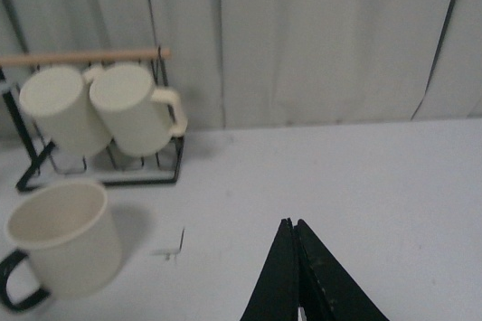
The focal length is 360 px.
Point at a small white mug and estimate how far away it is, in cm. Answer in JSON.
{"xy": [54, 98], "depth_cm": 41.0}
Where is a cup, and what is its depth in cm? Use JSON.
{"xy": [62, 229], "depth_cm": 40.4}
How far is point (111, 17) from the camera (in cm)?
49.2
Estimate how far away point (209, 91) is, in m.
0.578
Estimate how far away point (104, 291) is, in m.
0.371
